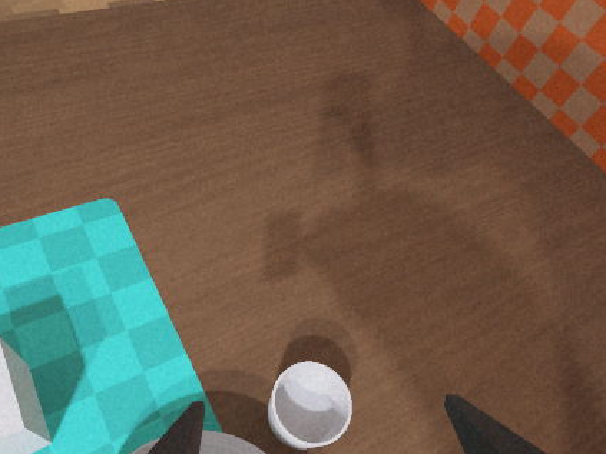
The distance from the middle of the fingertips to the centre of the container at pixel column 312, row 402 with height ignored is 0.049 m.
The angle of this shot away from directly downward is 38 degrees.
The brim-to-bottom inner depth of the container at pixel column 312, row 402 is 0.028 m.
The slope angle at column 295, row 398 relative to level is 0 degrees.
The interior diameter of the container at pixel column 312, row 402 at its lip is 0.048 m.
